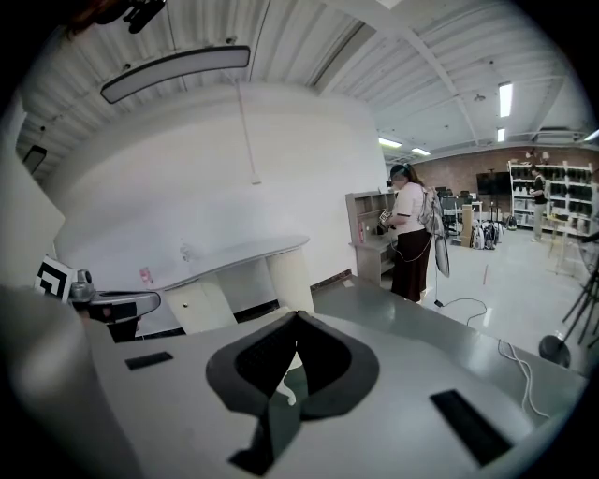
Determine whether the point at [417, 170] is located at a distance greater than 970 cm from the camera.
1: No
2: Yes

1

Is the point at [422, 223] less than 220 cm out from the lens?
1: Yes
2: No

1

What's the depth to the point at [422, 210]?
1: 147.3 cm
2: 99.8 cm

2

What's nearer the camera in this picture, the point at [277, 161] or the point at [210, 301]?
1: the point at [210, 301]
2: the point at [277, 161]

1

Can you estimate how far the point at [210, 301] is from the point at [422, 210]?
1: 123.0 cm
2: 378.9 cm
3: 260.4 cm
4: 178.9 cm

4

